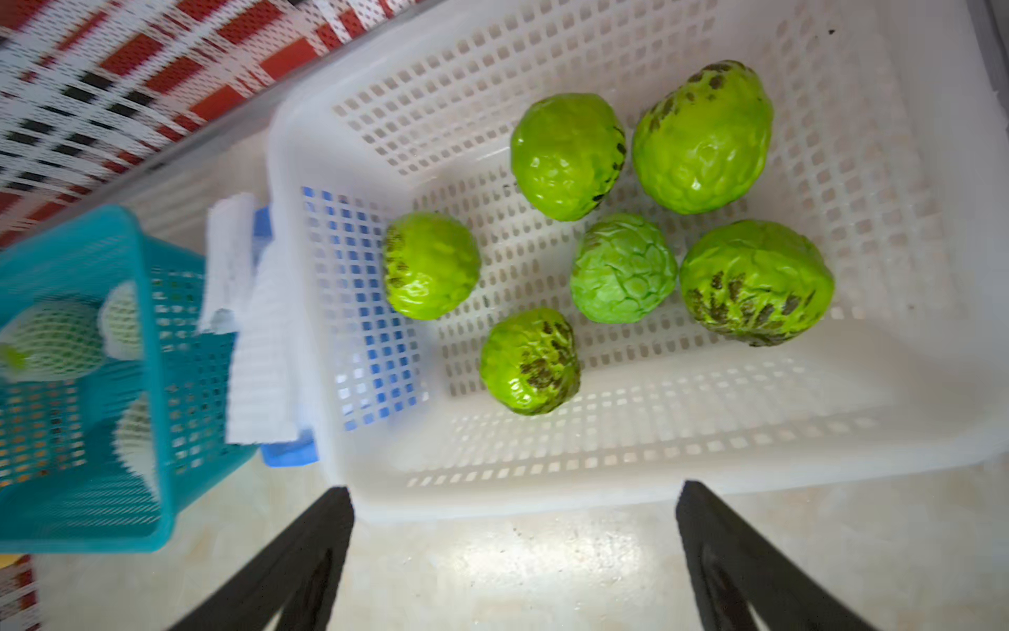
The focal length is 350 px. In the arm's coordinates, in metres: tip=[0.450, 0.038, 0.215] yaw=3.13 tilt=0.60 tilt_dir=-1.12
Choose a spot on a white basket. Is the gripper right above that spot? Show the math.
White basket: at (900, 163)
Going straight down, the gripper lands at: (578, 401)
Offset right in the picture ≈ 0.150 m
Offset up in the picture ≈ 0.117 m
Picture right, in the arm's axes = (cos(yaw), sin(yaw)) = (cos(3.13), sin(3.13)) = (-1.000, 0.012)
Picture up, in the arm's axes = (-sin(yaw), cos(yaw)) = (-0.012, -1.000)
Move = offset right · picture right + offset up · picture up = 0.150 · (-1.000, 0.012) + 0.117 · (-0.012, -1.000) = (-0.151, -0.115) m
New position = tip + move = (0.450, 0.038) + (-0.151, -0.115) = (0.299, -0.077) m
Length of the move = √((-0.151)² + (-0.115)²) = 0.190 m
Lined up (within 0.02 m)? 0.190 ≥ 0.02, so no
